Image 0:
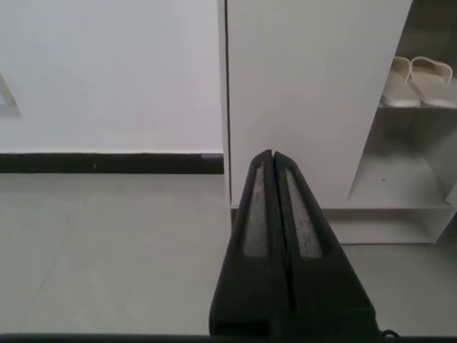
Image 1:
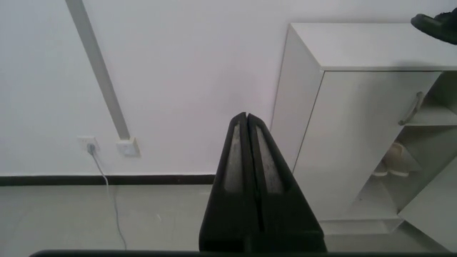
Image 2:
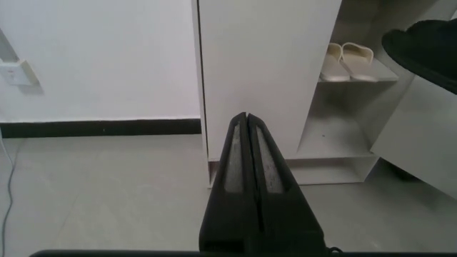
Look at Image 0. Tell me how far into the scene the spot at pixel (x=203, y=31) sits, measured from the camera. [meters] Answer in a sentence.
I'd say 0.737 m.
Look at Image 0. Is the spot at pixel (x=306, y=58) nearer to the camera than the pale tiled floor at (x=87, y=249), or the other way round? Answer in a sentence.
I'd say the spot at pixel (x=306, y=58).
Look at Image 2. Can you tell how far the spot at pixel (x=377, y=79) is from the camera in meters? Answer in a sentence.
That's 0.590 m.
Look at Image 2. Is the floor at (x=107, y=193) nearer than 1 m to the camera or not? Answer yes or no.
yes
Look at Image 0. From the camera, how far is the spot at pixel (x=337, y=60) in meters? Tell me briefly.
0.474 m or so.
